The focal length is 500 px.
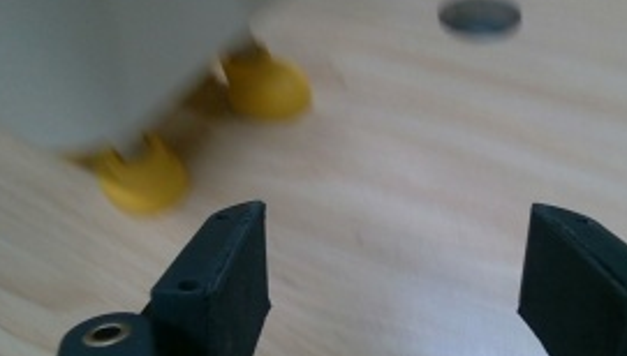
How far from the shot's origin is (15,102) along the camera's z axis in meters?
0.156

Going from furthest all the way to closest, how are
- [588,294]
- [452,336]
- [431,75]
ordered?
1. [431,75]
2. [452,336]
3. [588,294]

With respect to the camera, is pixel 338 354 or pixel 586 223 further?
pixel 338 354

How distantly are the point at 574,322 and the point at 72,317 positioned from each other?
19.3 cm

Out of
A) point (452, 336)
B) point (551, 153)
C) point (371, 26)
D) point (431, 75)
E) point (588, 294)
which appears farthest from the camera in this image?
point (371, 26)

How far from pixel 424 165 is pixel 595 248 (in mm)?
160

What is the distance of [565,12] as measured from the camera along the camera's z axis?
0.965ft

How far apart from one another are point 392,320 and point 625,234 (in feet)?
0.336

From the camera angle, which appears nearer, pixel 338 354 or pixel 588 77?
pixel 338 354

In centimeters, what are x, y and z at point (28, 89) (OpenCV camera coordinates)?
(-8.0, -2.5, 15.1)

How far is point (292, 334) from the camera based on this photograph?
0.187 m

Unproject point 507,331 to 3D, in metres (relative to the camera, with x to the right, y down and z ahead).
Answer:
(0.071, 0.056, 0.175)

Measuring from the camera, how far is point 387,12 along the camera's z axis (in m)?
0.318

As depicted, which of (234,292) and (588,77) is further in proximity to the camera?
(588,77)

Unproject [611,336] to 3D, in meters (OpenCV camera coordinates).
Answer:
(0.041, 0.022, 0.065)

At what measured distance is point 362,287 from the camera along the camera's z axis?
0.642 ft

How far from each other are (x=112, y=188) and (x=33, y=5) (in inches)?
4.35

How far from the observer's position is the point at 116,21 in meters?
0.145

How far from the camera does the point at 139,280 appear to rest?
21.3 centimetres

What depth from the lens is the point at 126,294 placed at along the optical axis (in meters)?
0.209

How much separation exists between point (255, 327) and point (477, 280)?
0.127 m

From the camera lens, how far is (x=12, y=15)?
0.135m

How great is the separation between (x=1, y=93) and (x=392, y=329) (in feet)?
0.482
